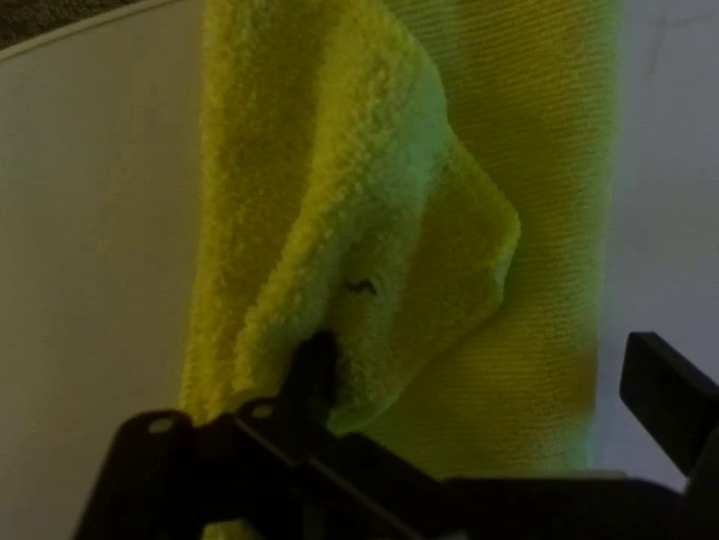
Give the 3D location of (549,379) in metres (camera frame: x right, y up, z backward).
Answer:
(0.053, -0.030, -0.152)

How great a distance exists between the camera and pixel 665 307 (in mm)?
164

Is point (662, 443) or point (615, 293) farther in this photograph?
point (615, 293)

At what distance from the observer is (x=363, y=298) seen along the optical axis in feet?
0.478

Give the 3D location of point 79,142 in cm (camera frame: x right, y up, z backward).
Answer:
(-7.3, 3.3, -14.6)

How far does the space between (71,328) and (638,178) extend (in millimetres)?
166

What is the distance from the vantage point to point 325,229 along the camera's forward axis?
5.33 inches

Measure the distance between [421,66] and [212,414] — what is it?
0.104 m

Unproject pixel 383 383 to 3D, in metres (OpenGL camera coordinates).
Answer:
(0.007, -0.032, -0.153)

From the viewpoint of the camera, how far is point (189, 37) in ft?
0.463

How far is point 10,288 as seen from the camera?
15.3cm

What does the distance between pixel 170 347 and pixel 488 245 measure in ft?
0.309

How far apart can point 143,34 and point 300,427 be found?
0.105 m

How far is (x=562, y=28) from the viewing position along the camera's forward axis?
0.457 ft

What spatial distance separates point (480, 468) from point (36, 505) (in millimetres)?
133

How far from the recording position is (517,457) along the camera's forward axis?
0.511 feet

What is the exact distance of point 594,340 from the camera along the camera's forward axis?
0.505 ft

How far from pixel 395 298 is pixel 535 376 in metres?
0.045

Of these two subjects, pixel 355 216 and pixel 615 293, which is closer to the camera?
pixel 355 216

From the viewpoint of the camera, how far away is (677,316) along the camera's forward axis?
0.165 meters
